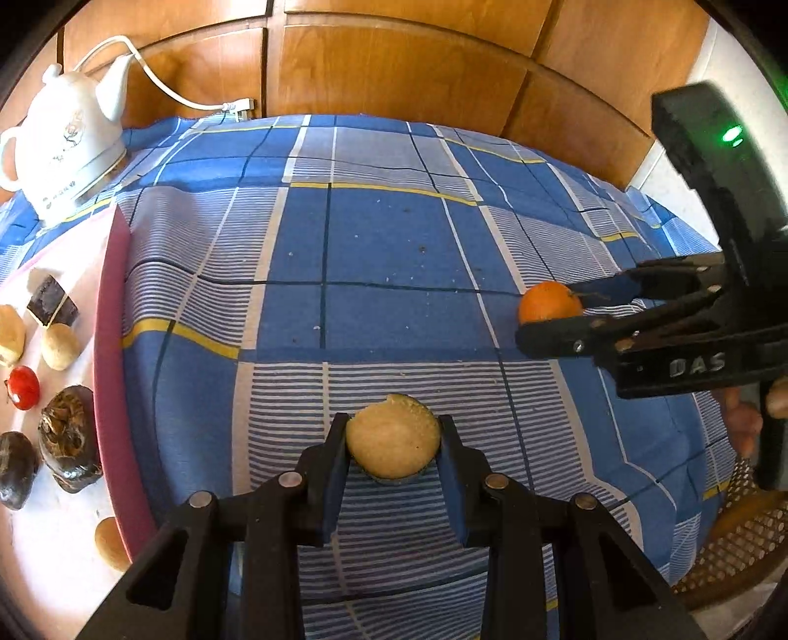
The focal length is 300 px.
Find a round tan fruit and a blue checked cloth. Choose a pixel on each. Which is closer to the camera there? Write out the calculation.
Round tan fruit: at (393, 441), depth ≈ 9.9 cm
Blue checked cloth: at (394, 256), depth ≈ 18.9 cm
Depths: 9.9 < 18.9
Closer to the camera: round tan fruit
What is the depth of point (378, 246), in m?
0.191
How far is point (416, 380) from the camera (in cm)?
14.5
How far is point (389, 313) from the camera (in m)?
0.163
